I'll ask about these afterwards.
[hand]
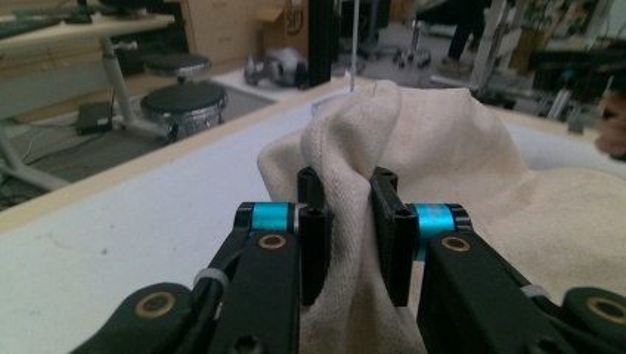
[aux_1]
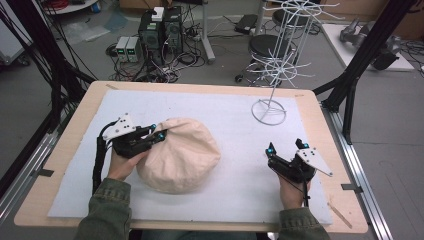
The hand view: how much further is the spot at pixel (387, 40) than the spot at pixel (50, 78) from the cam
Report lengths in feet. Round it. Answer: Just about 7 feet.
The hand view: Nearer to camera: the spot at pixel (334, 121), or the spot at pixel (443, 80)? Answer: Closer: the spot at pixel (334, 121)
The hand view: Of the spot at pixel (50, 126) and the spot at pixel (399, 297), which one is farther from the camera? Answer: The spot at pixel (50, 126) is further.
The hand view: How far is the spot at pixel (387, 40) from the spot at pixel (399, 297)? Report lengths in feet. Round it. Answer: I get 13 feet.
